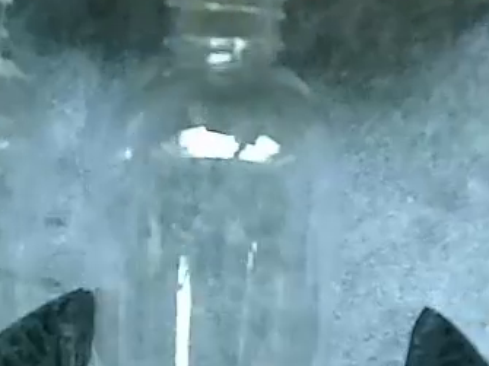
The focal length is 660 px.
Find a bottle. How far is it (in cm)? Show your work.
Pixel: (208, 337)
Edge pixels: (129, 250), (318, 256)
Size in the image = sqrt((318 - 129)^2 + (256 - 250)^2) = 189 px
Real size: about 3.9 cm
Distance = focal length * real size / size in the image = 660 * 3.9 / 189 = 13.6 cm
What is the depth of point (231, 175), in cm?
13.1
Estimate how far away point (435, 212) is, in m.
0.129
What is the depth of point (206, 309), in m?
0.138
